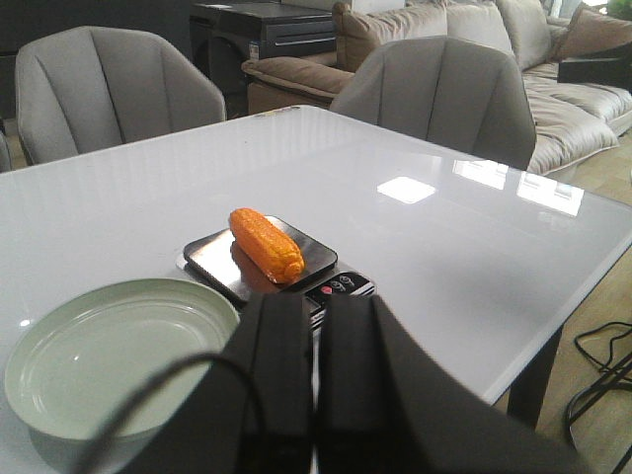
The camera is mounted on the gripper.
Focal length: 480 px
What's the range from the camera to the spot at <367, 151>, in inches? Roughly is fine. about 38 inches
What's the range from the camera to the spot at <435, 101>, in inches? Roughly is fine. about 49 inches
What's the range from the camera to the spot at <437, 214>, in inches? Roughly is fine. about 29 inches
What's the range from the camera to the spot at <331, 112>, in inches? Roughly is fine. about 47 inches
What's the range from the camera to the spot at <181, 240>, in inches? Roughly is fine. about 25 inches
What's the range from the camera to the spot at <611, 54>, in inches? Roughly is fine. about 17 inches
